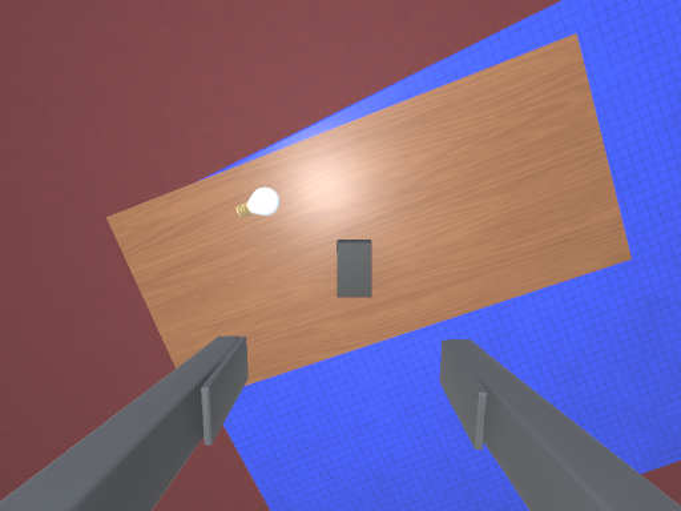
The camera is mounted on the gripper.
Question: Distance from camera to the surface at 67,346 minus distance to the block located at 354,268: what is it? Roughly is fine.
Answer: It's 87 centimeters farther away.

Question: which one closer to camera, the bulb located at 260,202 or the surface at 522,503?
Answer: The bulb located at 260,202, I think.

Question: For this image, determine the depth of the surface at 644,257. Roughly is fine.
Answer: I'd estimate 39 centimeters.

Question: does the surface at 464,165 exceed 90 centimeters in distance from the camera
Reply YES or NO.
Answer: NO

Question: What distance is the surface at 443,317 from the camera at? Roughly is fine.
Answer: It's about 41 centimeters away.

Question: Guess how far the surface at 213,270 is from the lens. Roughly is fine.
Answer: 41 centimeters or so.

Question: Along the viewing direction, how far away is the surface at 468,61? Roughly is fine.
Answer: I'd estimate 36 centimeters.

